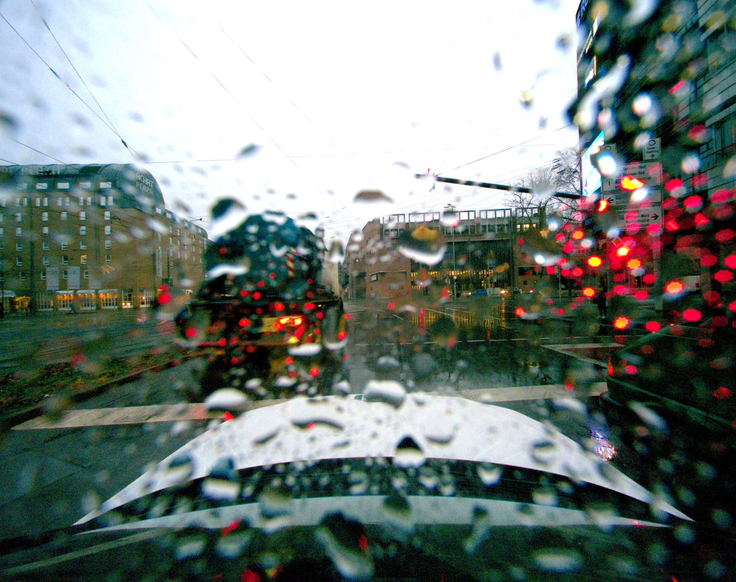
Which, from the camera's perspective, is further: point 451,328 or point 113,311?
point 113,311

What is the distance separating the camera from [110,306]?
52644mm

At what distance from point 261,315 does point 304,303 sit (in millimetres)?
1034

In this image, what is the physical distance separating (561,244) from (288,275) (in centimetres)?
1317

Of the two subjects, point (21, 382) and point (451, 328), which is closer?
point (21, 382)

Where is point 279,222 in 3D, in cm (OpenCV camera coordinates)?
(-207, -146, 609)

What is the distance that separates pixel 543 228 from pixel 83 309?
7492cm

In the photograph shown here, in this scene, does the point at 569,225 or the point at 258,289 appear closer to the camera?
the point at 258,289

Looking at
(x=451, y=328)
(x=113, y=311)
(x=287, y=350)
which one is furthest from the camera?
(x=113, y=311)

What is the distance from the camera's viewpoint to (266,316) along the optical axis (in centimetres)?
548

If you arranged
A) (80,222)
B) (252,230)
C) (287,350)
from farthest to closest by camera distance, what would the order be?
(80,222), (252,230), (287,350)

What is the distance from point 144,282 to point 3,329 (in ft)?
217

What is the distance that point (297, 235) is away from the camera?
6.40 metres

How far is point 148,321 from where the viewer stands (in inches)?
202

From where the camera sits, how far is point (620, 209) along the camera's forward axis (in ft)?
39.3

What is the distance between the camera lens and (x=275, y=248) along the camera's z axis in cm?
606

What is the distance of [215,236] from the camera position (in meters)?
6.02

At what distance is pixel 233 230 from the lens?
5.88m

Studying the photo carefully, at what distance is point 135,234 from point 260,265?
2548 inches

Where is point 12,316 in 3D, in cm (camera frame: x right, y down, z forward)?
(-475, 36, 363)

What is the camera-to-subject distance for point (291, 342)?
17.0ft

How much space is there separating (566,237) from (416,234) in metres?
54.3

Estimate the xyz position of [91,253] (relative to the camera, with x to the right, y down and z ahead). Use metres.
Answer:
(-53.60, -6.79, 52.35)
